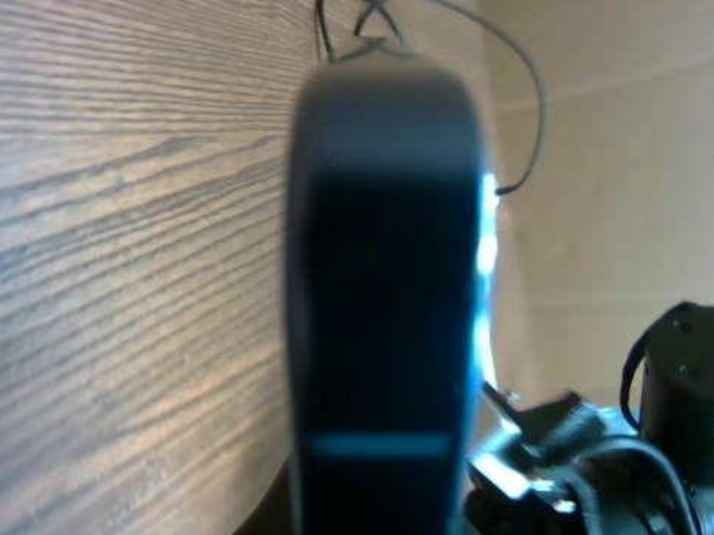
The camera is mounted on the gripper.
1. Tell me the distance from the viewpoint to the spot at (217, 387).
0.25 m
2. Tell me the distance from the viewpoint to the spot at (521, 88).
0.87 m
3. Tell me the distance from the viewpoint to the spot at (689, 277).
0.81 m
4. Tell me the distance from the viewpoint to the spot at (515, 226).
0.93 m
5. Tell me the distance from the viewpoint to the spot at (43, 300).
0.18 m
6. Tell me the distance from the viewpoint to the spot at (513, 152).
0.90 m
7. Range to the spot at (9, 324)?
0.17 m
